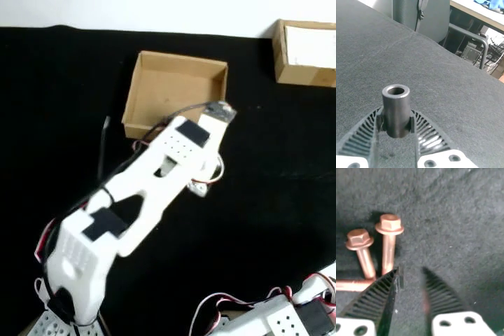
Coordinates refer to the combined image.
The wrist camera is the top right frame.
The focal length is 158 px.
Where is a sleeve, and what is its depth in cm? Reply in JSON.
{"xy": [395, 105], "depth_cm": 10.4}
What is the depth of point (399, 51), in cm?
36.9
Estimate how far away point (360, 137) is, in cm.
9.0
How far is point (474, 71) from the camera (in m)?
0.380
